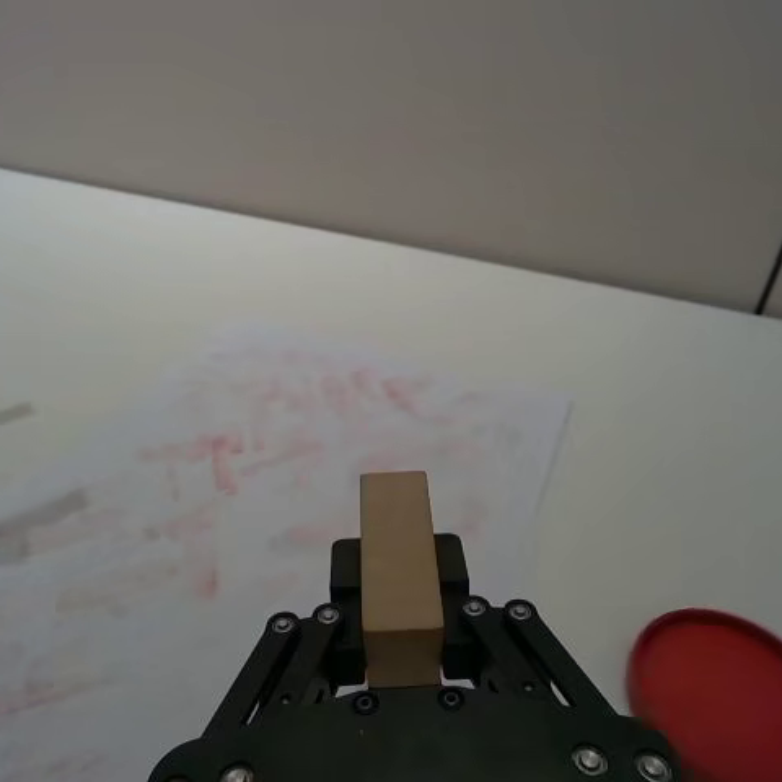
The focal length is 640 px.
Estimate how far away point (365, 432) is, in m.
0.319
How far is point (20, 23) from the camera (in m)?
0.572
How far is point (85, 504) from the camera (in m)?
0.270
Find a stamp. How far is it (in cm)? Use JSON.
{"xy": [398, 564], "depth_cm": 14.8}
